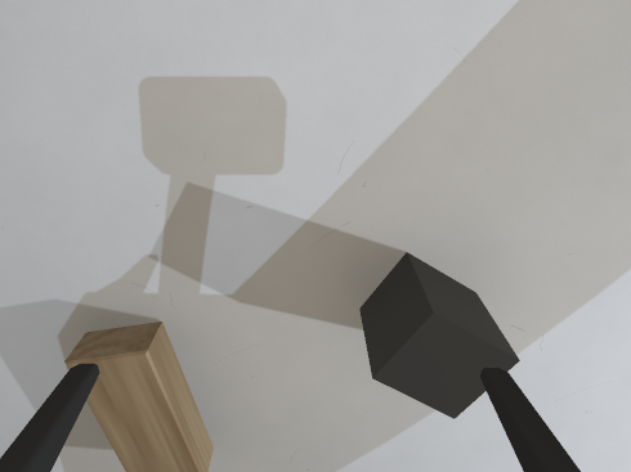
Depth reading at the spot at pixel <453, 176>?
A: 9.8 cm
B: 16.8 cm
B
Estimate the distance that separates the block near <432, 337> and the spot at pixel <4, 190>.
A: 17.9 cm
B: 8.3 cm
A
Straight-line distance, the spot at pixel <477, 170> to the spot at pixel <581, 68>?
A: 4.8 cm
B: 3.0 cm
A
What is the distance between the camera and the block near <432, 337>?
A: 3.6 cm
B: 5.8 cm
C: 14.9 cm
D: 9.3 cm
C
Depth estimate for the spot at pixel <581, 68>, please.
A: 7.8 cm
B: 15.1 cm
C: 29.2 cm
B
Any idea how far the spot at pixel <444, 68> is from the spot at pixel <453, 176>?
A: 1.6 cm
B: 2.6 cm
C: 4.1 cm
C
Along the viewing direction, how far away is the spot at pixel <477, 170>?
A: 16.7 cm
B: 32.1 cm
A
